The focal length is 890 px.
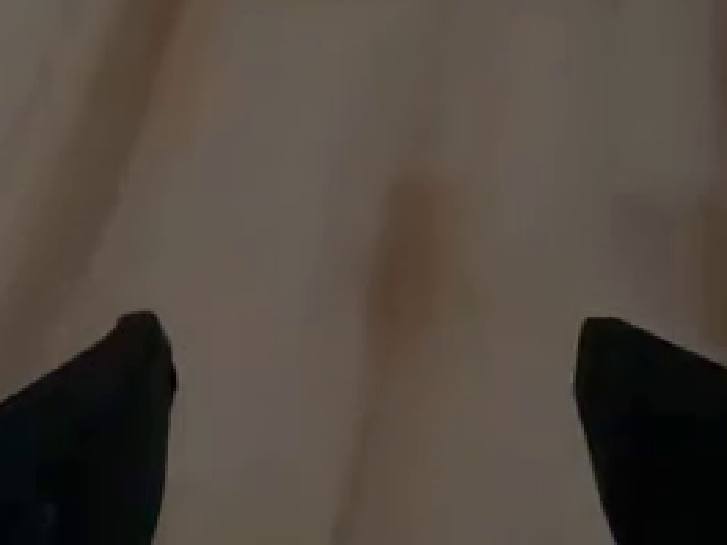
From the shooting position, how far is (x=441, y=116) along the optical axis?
0.386 metres

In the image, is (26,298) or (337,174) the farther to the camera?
(337,174)

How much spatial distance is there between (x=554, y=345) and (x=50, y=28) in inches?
10.06

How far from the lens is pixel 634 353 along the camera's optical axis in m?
0.098

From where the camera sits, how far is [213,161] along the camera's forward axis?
36.4cm

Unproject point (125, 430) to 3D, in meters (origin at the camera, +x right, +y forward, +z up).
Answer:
(-0.023, 0.084, -0.015)

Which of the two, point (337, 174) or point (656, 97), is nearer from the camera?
point (337, 174)

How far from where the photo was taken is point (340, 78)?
0.390 meters

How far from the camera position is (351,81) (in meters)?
0.390

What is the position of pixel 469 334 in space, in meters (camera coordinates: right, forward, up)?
(0.039, 0.344, -0.023)

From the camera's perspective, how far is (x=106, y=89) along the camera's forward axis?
0.375m

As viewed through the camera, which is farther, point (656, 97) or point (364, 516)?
point (656, 97)

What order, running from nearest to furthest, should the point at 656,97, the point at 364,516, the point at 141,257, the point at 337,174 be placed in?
the point at 364,516
the point at 141,257
the point at 337,174
the point at 656,97

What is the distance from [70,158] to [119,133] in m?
0.023

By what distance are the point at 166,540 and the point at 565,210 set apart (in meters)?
0.202

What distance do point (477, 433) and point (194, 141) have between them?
0.163 meters

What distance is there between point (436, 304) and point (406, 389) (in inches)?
1.45

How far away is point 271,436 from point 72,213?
0.392ft

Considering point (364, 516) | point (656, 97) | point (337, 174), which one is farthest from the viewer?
point (656, 97)

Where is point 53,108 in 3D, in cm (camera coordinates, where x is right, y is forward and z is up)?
(-13.2, 36.7, 7.0)

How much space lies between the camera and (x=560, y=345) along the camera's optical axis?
34.7 centimetres

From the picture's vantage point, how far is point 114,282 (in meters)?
0.337

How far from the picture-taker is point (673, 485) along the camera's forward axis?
3.48 inches
